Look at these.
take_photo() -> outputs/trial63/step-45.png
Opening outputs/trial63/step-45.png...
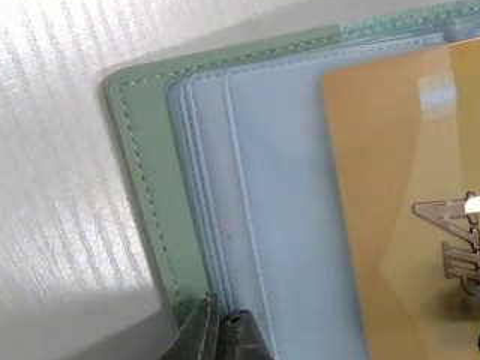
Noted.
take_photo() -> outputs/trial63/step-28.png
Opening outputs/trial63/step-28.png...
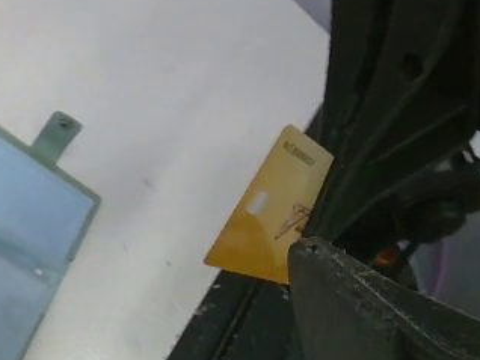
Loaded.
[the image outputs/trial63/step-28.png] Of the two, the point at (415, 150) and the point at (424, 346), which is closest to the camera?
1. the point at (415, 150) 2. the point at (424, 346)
2. the point at (424, 346)
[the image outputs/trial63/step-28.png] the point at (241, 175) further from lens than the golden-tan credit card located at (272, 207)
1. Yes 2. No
1. Yes
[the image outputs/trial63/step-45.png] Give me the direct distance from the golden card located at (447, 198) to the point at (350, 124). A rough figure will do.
0.03 m
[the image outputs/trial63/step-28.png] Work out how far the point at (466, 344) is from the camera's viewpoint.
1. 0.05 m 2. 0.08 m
2. 0.08 m
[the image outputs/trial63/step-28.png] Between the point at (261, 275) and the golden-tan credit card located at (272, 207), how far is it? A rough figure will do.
0.03 m
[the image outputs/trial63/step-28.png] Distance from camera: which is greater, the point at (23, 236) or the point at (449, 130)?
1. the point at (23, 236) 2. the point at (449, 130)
1. the point at (23, 236)
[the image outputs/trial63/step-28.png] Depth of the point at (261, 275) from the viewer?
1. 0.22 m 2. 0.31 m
1. 0.22 m
